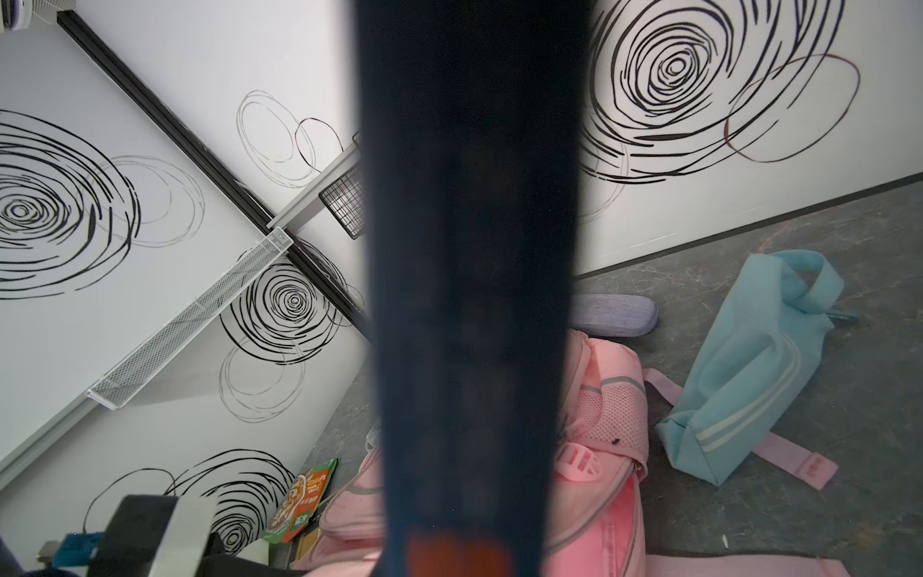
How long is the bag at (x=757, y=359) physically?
Approximately 10.1 inches.
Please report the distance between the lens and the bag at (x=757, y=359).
10.9 inches or so.
